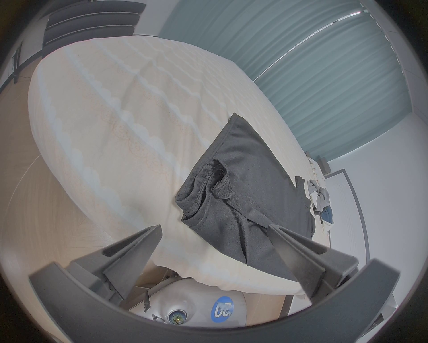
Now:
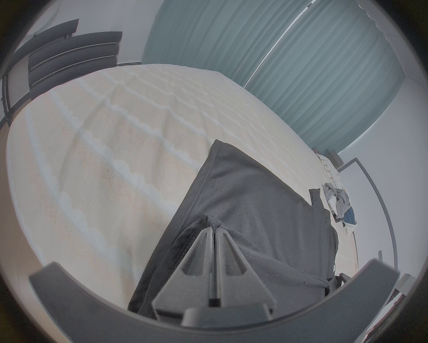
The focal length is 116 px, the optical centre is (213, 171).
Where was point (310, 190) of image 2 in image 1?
[296, 177]
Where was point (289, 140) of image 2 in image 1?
[285, 136]
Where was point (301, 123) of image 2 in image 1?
[299, 126]
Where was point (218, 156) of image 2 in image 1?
[235, 123]
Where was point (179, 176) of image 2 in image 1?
[211, 127]
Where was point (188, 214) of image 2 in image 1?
[217, 149]
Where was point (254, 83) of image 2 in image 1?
[263, 79]
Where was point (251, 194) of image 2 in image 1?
[254, 154]
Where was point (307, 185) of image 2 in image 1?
[295, 173]
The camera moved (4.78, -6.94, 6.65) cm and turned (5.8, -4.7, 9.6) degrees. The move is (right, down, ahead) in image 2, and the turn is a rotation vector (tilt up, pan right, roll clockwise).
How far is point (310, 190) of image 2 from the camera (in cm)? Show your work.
Same point in image 1: (296, 177)
Lens distortion: too large to triangulate
Estimated depth ≈ 36.2 cm
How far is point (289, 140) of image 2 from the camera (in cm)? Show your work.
Same point in image 1: (285, 136)
Lens distortion: too large to triangulate
Estimated depth ≈ 61.5 cm
